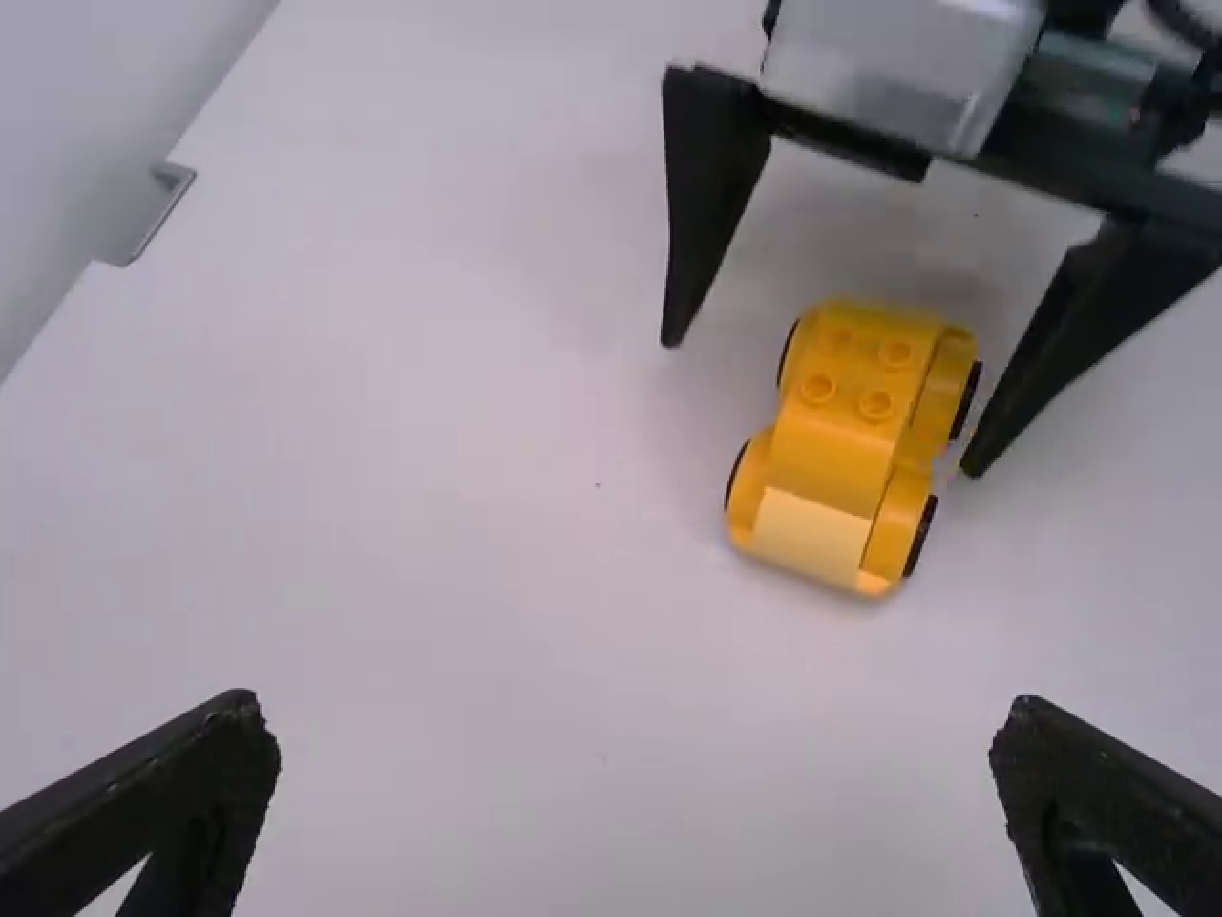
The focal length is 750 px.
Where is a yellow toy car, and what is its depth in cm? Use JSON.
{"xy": [829, 491], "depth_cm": 20.8}
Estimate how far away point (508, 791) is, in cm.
24.0
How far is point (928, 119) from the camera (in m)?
0.128
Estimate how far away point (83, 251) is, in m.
0.406
